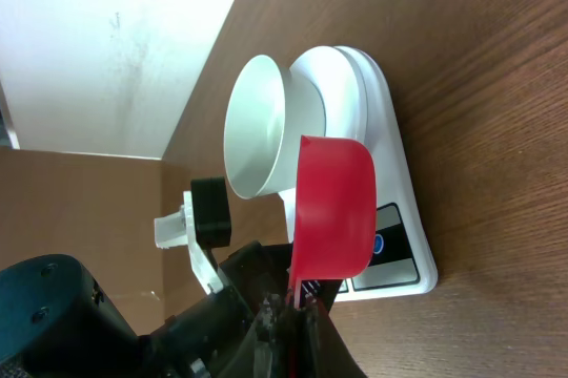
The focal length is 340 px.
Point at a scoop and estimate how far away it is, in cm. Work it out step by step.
Location: (336, 209)
Edges: (330, 279), (340, 138)
Size in the image = √((340 − 330)² + (279 − 138)²) = 141 px
Actual size ≈ 4.8 cm
Distance from the camera = focal length × actual size ÷ size in the image = 340 × 4.8 ÷ 141 = 11.6 cm
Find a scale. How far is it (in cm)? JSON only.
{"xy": [340, 68], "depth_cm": 26.6}
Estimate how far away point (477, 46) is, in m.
0.211
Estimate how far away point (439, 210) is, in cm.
22.9
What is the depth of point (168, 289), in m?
0.882
